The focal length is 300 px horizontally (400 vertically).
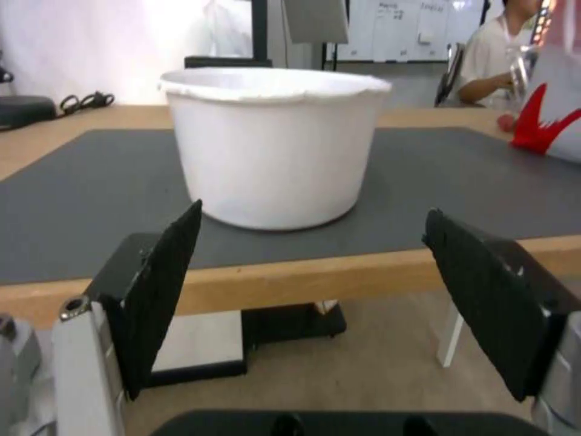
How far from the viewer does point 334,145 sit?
0.845ft

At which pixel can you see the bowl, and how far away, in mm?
[272,145], 241 mm

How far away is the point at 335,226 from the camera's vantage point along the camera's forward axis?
11.63 inches

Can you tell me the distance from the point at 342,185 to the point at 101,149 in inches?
15.15

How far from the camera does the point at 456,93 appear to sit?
1984 millimetres

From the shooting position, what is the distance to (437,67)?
3.140 m

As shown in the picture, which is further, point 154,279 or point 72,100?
point 72,100

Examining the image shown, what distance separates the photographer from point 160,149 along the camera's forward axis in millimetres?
463

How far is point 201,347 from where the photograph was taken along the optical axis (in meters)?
1.106

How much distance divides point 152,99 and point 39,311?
0.680 m

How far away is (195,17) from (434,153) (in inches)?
25.11

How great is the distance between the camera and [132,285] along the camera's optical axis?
8.1 cm

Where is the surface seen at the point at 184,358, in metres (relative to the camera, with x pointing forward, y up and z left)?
(1.107, -0.399, 0.404)

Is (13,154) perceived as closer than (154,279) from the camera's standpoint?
No

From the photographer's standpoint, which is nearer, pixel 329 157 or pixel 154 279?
pixel 154 279

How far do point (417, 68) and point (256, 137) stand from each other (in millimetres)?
3388

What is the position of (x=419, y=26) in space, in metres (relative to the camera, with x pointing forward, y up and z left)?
(2.836, 1.397, -1.248)

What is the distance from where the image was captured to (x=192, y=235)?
0.122 m
